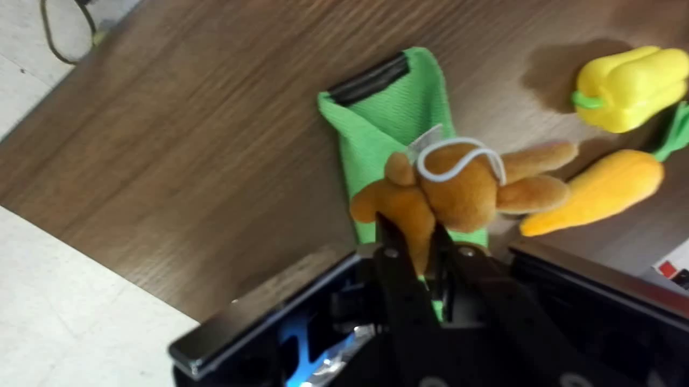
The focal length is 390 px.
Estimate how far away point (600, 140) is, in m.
0.313
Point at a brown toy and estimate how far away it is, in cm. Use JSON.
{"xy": [457, 199], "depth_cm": 15.0}
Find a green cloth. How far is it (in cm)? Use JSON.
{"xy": [419, 97], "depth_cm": 24.7}
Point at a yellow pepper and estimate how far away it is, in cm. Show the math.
Location: (626, 88)
Edges: (623, 52), (642, 125)
Size in pixels = √((642 − 623)² + (125 − 52)²) = 75 px
Physical size ≈ 4.9 cm
Depth = focal length × physical size ÷ size in pixels = 390 × 4.9 ÷ 75 = 25.5 cm
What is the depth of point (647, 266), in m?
0.403
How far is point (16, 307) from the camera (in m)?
1.080
